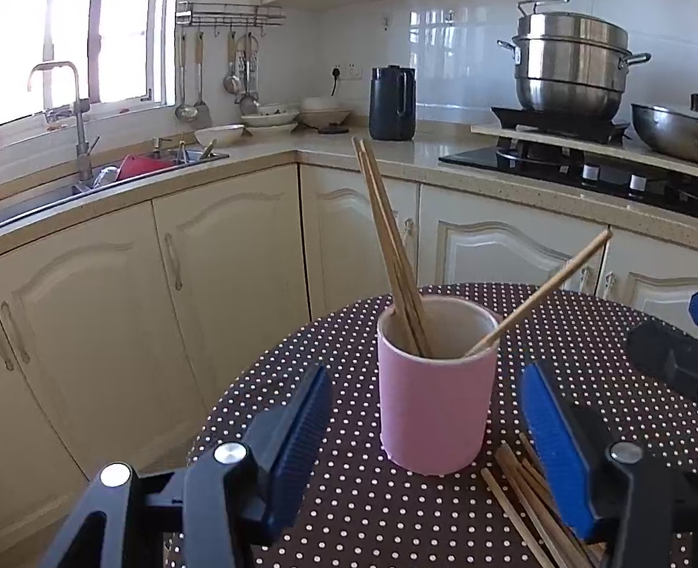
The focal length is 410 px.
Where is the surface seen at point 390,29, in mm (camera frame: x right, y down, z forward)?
(117, -945, 1326)

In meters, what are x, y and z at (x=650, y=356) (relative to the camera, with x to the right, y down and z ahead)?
(0.097, 0.025, 0.107)

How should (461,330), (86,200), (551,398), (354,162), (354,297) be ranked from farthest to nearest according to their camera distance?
1. (354,297)
2. (354,162)
3. (86,200)
4. (461,330)
5. (551,398)

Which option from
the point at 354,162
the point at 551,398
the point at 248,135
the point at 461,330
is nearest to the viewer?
the point at 551,398

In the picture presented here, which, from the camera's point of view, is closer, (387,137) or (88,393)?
(88,393)

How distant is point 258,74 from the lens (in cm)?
143.0

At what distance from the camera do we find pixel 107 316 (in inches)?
31.04

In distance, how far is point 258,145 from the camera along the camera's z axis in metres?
1.153

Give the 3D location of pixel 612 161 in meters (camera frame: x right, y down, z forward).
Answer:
(0.503, -0.238, 0.656)

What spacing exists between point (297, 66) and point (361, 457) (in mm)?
1620

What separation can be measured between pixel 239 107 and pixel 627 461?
5.278ft

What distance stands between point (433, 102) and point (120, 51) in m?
1.150

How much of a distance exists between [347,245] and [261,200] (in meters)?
0.249

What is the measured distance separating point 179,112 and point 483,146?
1015 mm

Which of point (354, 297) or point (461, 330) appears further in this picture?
point (354, 297)

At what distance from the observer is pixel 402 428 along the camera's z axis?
10.24 inches

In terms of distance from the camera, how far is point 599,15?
32.33 inches

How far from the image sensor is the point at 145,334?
2.858 ft

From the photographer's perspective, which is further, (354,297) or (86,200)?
(354,297)

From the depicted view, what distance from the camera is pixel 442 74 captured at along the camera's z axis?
1269 millimetres

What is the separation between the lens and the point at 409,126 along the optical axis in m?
1.136

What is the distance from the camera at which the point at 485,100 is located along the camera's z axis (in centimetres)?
120.1

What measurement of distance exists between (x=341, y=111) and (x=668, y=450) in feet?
4.926
